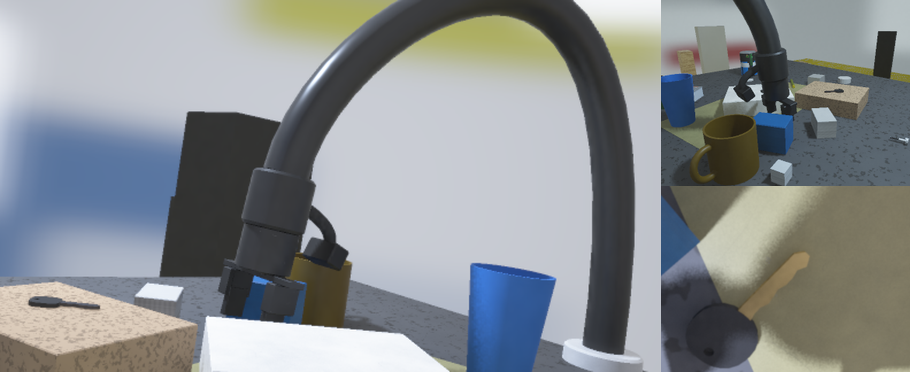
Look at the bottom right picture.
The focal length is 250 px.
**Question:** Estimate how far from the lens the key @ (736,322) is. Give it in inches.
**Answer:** 4in

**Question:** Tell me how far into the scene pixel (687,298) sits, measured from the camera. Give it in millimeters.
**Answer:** 88mm

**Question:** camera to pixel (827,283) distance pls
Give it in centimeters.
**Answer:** 9cm

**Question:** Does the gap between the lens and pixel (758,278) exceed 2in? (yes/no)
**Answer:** yes

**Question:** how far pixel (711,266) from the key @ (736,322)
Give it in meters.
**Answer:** 0.02m

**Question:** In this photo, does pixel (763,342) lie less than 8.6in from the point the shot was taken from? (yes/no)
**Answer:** yes

